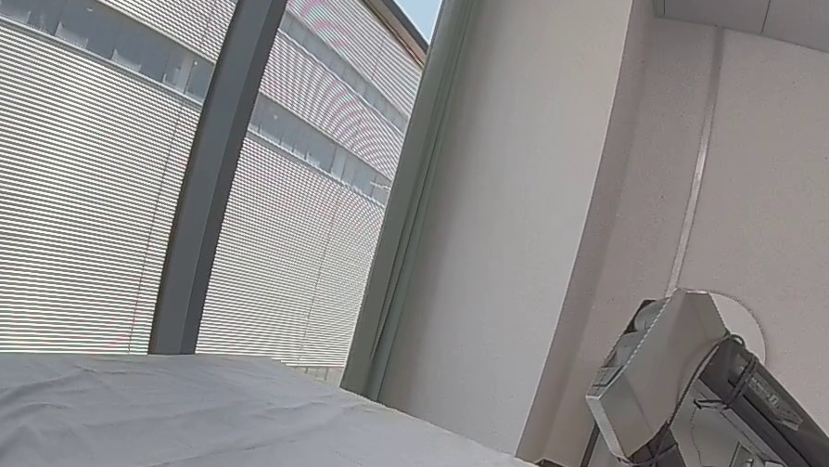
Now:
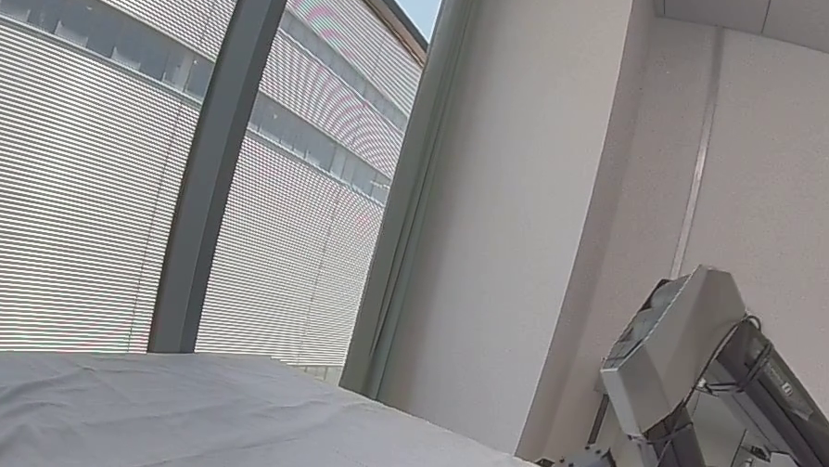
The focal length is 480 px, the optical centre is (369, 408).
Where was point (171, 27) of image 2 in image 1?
[172, 29]
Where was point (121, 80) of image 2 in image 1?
[123, 82]
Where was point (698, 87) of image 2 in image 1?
[698, 88]
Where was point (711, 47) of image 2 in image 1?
[711, 48]
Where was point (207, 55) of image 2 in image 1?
[207, 56]
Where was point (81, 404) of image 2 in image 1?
[81, 405]
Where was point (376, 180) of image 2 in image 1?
[377, 182]
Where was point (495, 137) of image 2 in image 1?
[495, 138]
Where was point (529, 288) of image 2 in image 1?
[529, 289]
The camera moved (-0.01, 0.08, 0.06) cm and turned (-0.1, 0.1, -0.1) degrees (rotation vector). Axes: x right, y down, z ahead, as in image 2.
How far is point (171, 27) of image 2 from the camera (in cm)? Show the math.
Same point in image 1: (172, 29)
Lens distortion: too large to triangulate
Depth by eye ≈ 114.6 cm
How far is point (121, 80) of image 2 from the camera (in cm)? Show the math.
Same point in image 1: (123, 82)
Lens distortion: too large to triangulate
Depth by eye ≈ 109.3 cm
